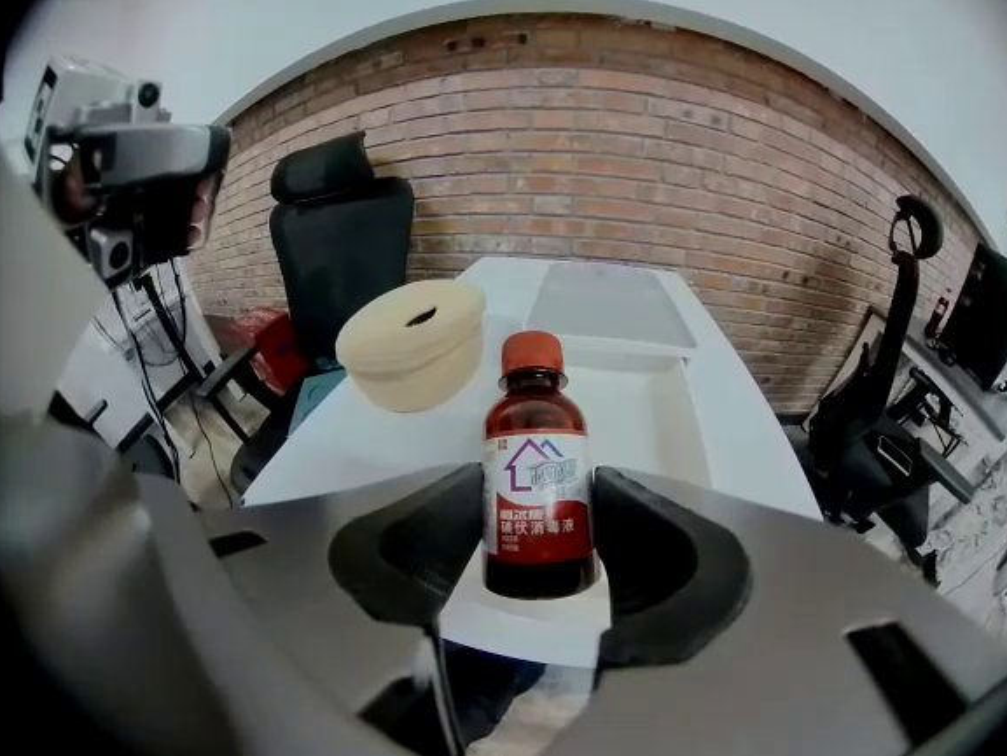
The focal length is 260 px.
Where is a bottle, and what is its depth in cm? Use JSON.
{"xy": [539, 548], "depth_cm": 7.7}
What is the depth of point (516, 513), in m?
0.083
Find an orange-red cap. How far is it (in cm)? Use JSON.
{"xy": [530, 349], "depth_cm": 11.2}
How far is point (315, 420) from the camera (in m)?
0.270
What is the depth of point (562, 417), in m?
0.099
